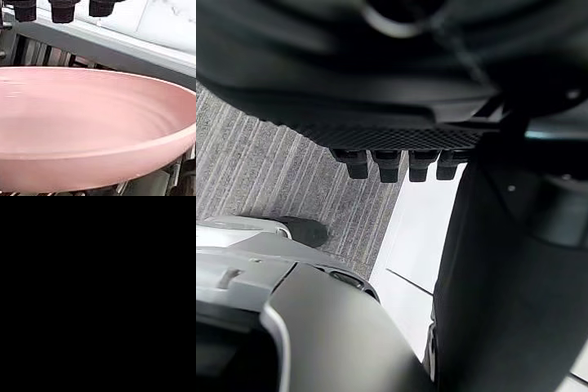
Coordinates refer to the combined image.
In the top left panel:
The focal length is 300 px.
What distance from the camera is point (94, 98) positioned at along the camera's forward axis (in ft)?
0.839

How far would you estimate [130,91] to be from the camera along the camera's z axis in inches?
9.96

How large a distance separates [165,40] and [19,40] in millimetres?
208

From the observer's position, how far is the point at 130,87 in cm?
25.6

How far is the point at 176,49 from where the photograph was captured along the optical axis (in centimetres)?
42.7

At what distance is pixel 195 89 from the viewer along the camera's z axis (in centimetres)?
28.0

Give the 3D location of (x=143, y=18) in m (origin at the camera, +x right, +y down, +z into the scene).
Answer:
(0.061, -0.110, 0.433)

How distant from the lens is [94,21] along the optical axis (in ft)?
1.488

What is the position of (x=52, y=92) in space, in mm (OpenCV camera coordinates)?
(-40, -4, 263)

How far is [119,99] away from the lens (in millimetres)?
249

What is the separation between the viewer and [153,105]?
23.1 centimetres

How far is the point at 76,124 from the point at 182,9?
263mm

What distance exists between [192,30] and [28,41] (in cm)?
22.1
